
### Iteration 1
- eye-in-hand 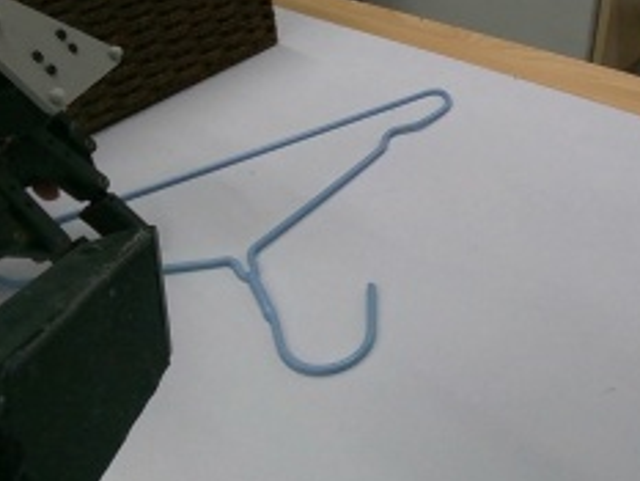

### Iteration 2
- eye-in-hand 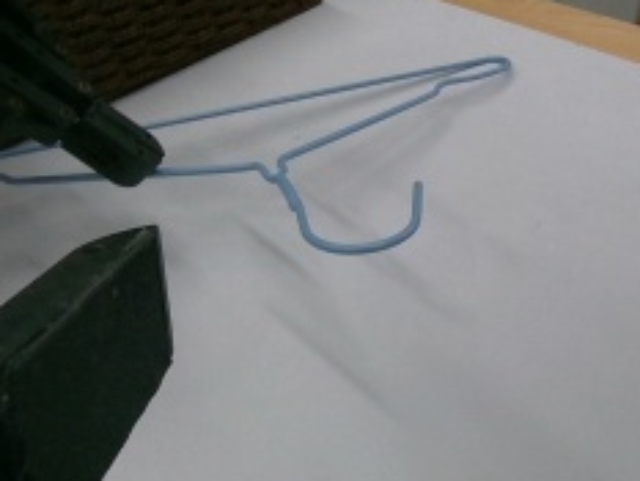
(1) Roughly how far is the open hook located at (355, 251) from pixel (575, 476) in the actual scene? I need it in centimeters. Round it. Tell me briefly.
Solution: Estimated: 14 centimeters.
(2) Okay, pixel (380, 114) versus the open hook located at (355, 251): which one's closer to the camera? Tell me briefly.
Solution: That's the open hook located at (355, 251).
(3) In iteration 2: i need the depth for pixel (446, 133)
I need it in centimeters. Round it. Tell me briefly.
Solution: Depth: 37 centimeters.
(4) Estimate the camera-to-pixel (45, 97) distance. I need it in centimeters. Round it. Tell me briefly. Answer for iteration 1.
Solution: It's about 25 centimeters away.
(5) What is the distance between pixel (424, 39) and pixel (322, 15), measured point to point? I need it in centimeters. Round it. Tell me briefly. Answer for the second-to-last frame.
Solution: 13 centimeters or so.
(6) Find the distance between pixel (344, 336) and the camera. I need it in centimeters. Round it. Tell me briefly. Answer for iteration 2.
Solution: Roughly 27 centimeters.
